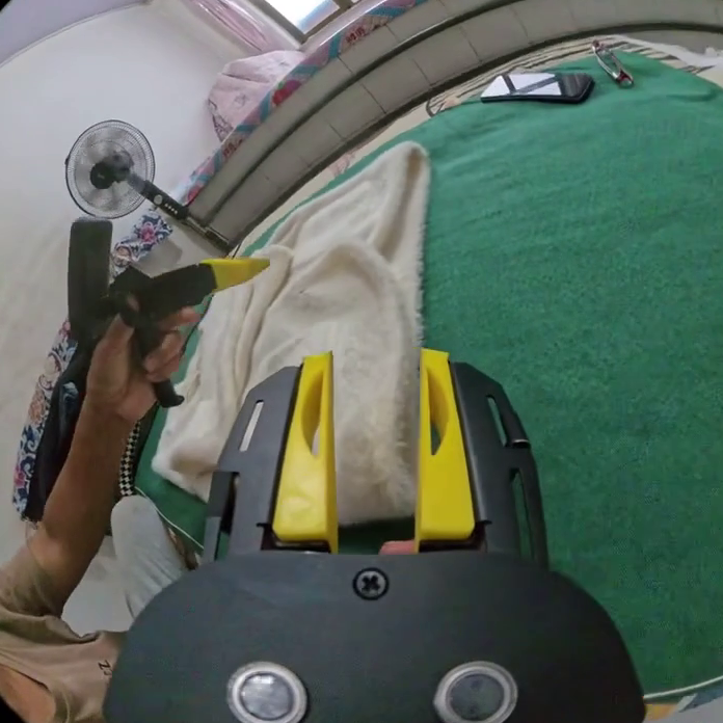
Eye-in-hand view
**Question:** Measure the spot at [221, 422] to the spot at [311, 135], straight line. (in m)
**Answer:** 1.529 meters

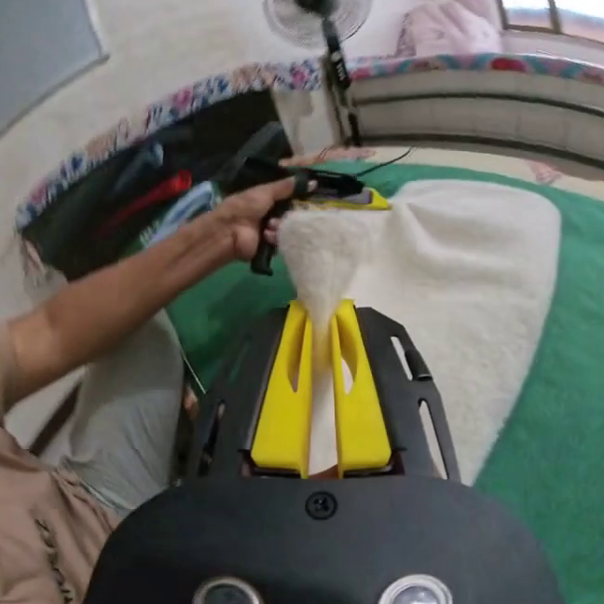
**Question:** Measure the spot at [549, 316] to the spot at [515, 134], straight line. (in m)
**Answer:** 1.372 meters

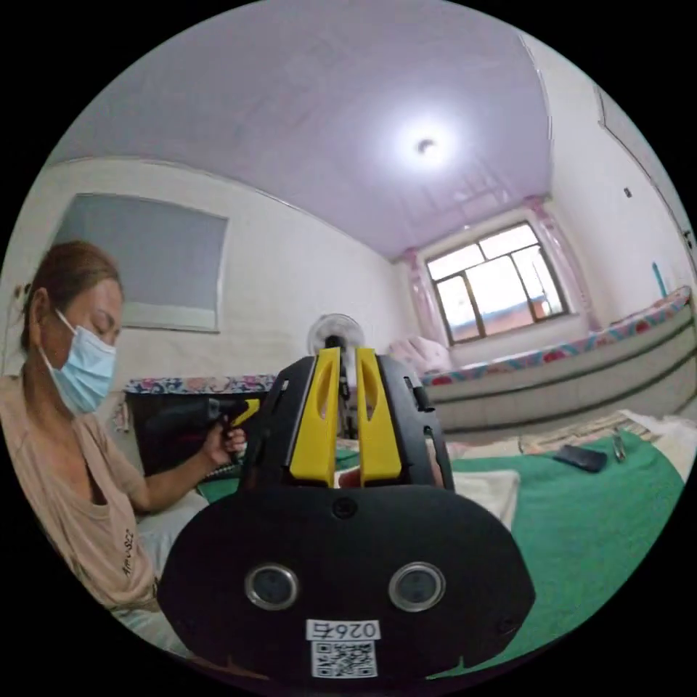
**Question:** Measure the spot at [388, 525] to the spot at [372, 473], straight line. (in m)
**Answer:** 0.020 meters

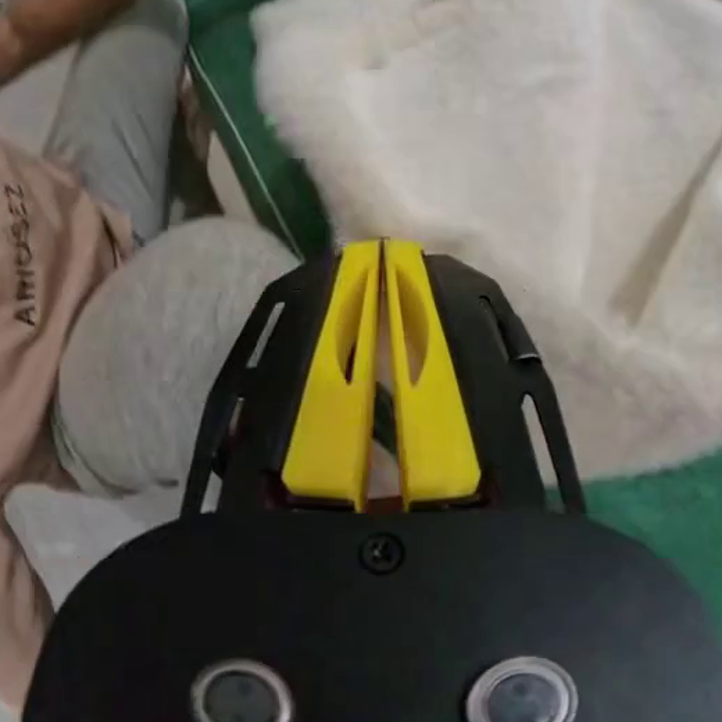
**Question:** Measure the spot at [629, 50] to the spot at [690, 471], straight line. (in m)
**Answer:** 0.328 meters

